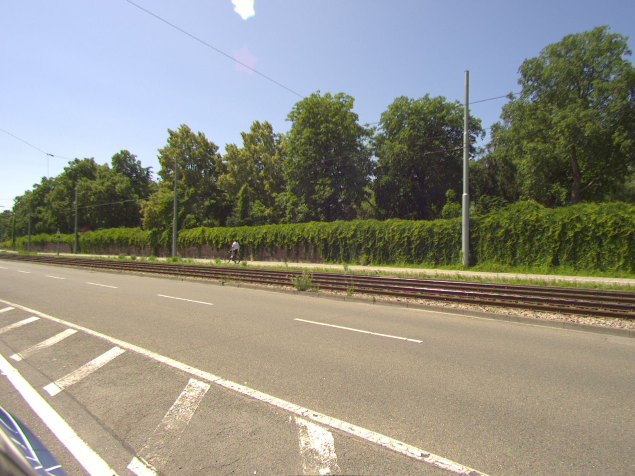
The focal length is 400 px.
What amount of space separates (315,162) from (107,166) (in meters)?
65.2

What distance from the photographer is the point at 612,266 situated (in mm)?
16480

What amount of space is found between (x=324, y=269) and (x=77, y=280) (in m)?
12.5

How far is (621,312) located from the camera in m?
9.04

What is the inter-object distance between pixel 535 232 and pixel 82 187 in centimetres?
6552

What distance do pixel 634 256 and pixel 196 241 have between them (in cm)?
3456

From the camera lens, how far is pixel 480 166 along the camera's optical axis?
130 ft

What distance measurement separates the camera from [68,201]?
7292cm

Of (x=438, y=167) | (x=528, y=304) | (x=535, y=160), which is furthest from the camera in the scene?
(x=438, y=167)

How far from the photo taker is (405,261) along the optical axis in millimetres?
23495

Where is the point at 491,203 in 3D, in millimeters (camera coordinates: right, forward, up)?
(17617, 39308, 3385)

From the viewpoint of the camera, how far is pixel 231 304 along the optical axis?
402 inches

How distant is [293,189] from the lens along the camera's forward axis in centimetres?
3323

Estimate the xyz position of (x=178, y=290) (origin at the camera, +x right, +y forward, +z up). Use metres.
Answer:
(-4.83, 14.04, -1.77)

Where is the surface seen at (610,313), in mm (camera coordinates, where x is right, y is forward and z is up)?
(6229, 8153, -1563)

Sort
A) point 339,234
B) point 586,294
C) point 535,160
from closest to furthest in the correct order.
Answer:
point 586,294 < point 535,160 < point 339,234

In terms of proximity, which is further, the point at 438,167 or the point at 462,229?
the point at 438,167

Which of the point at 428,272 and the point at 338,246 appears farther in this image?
the point at 338,246

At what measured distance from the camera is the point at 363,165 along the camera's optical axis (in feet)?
107

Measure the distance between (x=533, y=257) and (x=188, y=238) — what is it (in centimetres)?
3204

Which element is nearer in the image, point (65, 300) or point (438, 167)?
point (65, 300)

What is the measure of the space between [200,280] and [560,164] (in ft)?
67.9

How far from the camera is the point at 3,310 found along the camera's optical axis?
9.47 m
